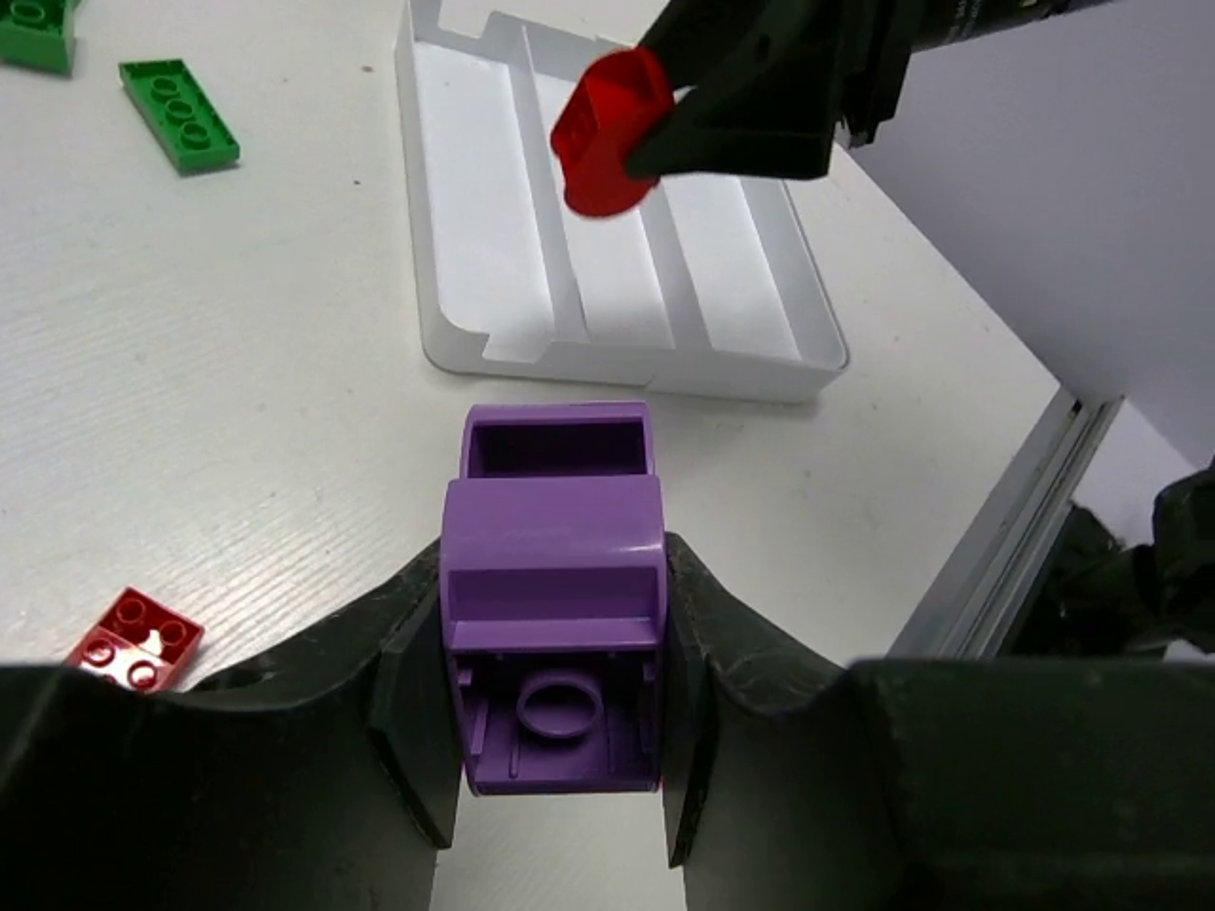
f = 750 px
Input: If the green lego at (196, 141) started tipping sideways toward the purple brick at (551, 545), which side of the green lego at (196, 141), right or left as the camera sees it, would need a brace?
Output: right
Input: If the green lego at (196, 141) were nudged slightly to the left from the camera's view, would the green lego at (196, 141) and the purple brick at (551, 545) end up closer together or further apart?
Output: further apart
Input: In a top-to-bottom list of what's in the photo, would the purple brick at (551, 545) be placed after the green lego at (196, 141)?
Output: yes
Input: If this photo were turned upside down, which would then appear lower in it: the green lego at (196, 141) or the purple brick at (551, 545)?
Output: the green lego
